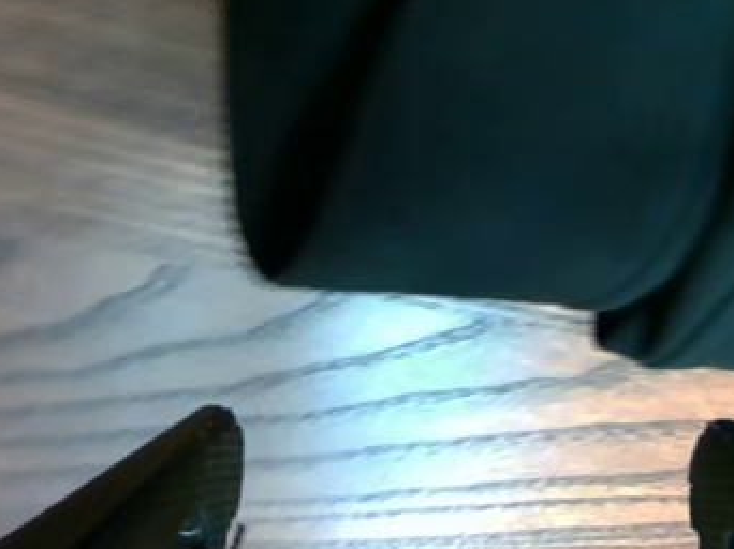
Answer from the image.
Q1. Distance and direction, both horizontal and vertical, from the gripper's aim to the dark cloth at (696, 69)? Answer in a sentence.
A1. The move is 3.7 centimeters right and 4.1 centimeters up.

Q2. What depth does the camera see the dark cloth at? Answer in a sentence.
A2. It's 11.3 centimeters away.

